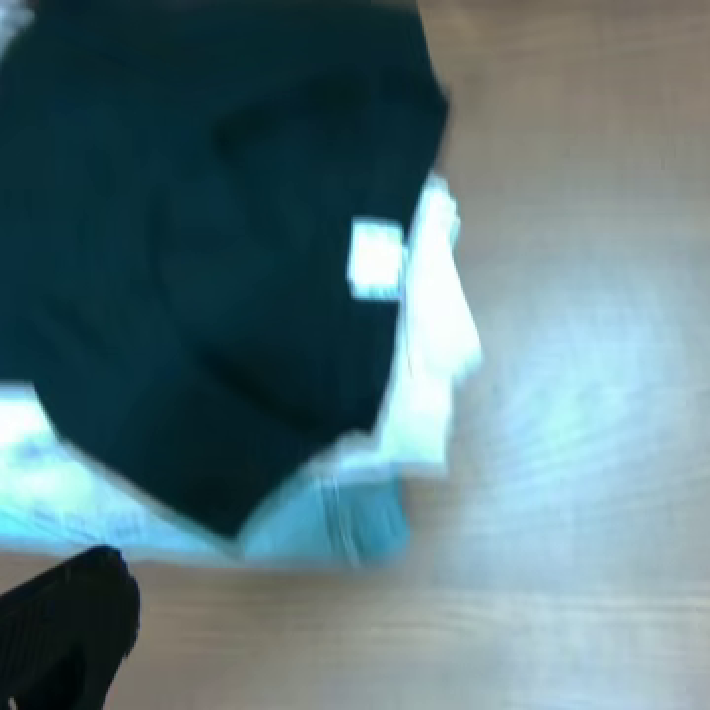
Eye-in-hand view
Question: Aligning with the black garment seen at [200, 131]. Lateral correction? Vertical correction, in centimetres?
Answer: That's 10.4 centimetres left and 3.8 centimetres up.

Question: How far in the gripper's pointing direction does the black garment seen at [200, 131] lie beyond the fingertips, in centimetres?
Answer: Close to 22.6 centimetres.

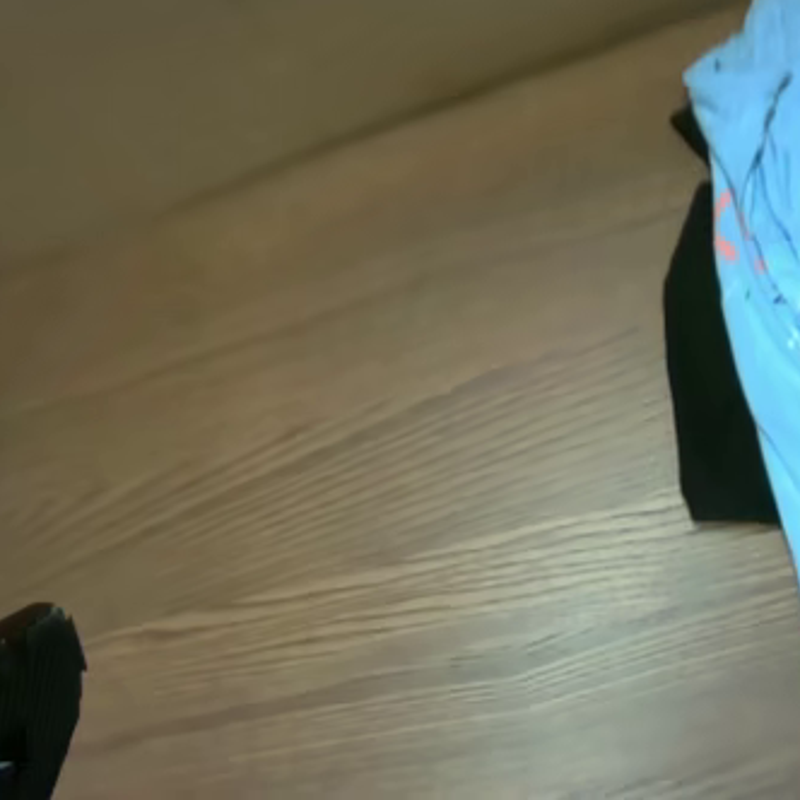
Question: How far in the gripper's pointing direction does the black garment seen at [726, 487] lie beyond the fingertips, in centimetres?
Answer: Close to 35.3 centimetres.

